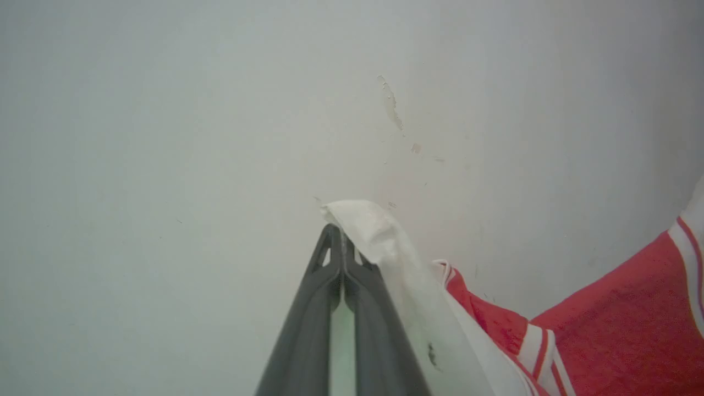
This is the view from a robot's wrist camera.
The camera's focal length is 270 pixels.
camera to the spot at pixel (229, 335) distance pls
about 398 millimeters
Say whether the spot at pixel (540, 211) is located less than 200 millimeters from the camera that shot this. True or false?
false
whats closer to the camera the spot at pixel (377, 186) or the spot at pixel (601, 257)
the spot at pixel (377, 186)
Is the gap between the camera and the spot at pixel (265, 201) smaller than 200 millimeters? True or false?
false
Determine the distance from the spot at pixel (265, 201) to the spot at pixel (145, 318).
about 234 millimeters
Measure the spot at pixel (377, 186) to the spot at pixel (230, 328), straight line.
about 303 millimeters
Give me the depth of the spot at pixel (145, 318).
about 376 millimeters
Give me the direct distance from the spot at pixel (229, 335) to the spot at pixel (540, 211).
about 549 millimeters
